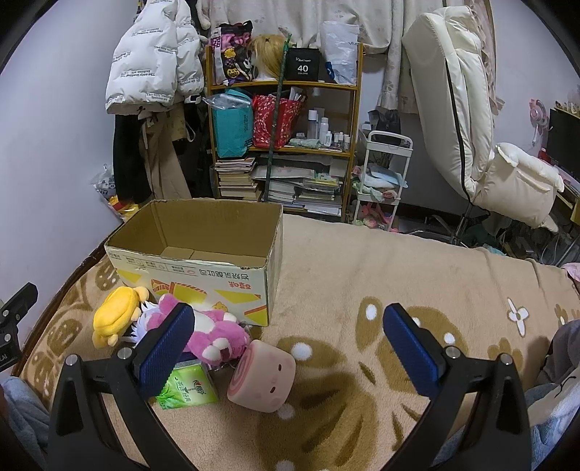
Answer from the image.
The green tissue pack at (189, 390) lies at roughly 18.9 centimetres from the camera.
The distance from the camera to the cluttered shelf at (283, 145) minus the distance to the pink plush bear at (218, 335) comes out to 76.8 centimetres.
From where the picture was taken, the pink roll-shaped cushion at (263, 377) is about 19.5 centimetres away.
The scene depth at the point at (425, 114) is 75.9 centimetres.
Of the yellow plush at (116, 315) and the white trolley at (384, 181), the one farther from the camera is the white trolley.
Between the point at (268, 137) and the point at (362, 399), the one lying at greater depth is the point at (268, 137).
